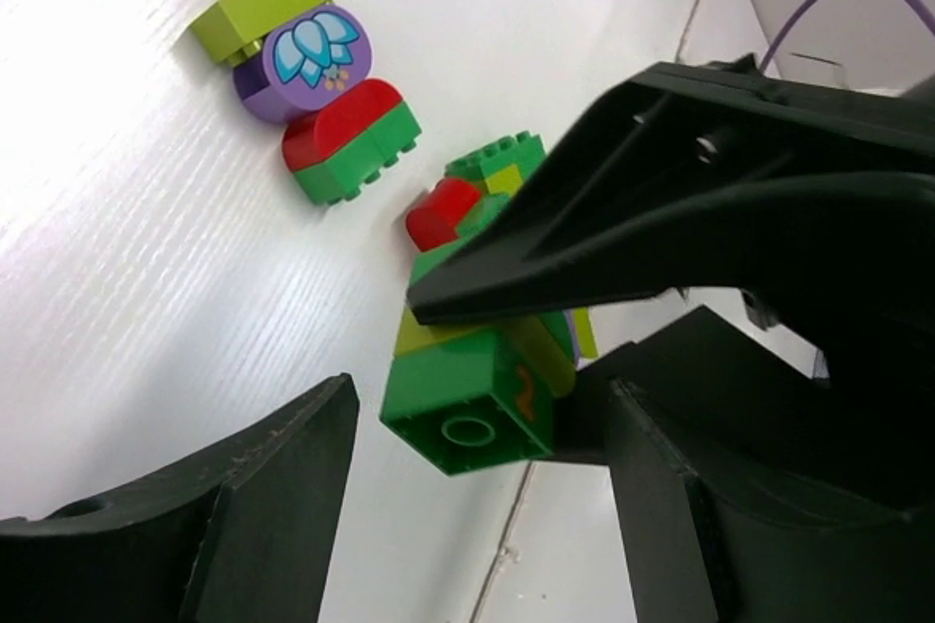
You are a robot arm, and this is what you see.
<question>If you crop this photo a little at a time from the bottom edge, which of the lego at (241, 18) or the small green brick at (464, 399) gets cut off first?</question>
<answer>the small green brick</answer>
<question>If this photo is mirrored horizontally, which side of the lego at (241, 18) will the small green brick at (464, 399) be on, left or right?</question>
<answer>left</answer>
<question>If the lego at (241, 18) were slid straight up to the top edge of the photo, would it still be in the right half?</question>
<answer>no</answer>
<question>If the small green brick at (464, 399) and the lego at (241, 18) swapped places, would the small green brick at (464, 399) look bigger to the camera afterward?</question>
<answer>no</answer>
